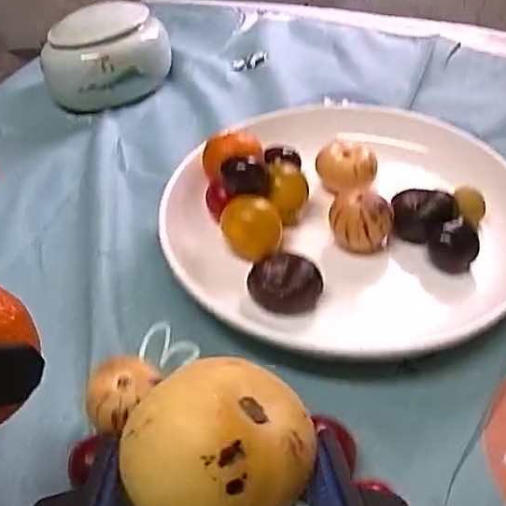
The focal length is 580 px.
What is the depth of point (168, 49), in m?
0.556
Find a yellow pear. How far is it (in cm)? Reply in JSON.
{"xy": [217, 450], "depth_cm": 9.4}
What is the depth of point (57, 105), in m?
0.574
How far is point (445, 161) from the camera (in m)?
0.408
